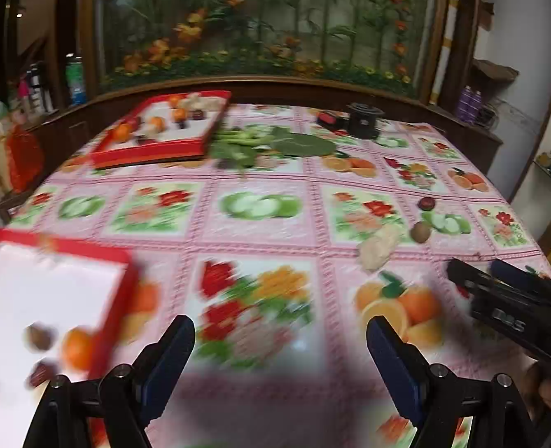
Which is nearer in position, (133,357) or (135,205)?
(133,357)

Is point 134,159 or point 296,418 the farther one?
point 134,159

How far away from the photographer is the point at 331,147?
1.326 ft

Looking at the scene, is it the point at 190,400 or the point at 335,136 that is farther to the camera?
the point at 335,136

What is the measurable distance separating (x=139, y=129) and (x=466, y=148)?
5.030 ft

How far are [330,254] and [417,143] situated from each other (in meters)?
0.403

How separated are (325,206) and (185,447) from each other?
0.259 m

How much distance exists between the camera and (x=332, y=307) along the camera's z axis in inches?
7.26

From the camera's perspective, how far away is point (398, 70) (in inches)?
42.45

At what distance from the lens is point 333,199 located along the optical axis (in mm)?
291

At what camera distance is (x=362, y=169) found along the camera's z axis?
358 mm

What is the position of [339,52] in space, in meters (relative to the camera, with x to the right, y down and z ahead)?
(0.318, -0.889, 1.061)

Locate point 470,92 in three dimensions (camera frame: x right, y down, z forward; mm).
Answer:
(1063, -768, 954)

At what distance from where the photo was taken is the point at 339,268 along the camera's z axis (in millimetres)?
214

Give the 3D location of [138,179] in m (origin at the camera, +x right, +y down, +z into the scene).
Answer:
(-0.187, -0.065, 0.312)

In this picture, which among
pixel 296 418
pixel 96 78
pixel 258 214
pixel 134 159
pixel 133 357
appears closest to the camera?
pixel 296 418

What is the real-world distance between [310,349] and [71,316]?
197 millimetres

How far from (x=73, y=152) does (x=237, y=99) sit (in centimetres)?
96.1

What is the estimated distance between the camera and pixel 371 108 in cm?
44.0

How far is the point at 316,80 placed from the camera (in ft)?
3.579

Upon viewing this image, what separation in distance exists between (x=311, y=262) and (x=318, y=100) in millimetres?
1108

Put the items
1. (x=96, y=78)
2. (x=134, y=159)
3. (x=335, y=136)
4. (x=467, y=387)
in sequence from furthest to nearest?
(x=96, y=78)
(x=335, y=136)
(x=134, y=159)
(x=467, y=387)

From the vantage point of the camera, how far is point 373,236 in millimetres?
215
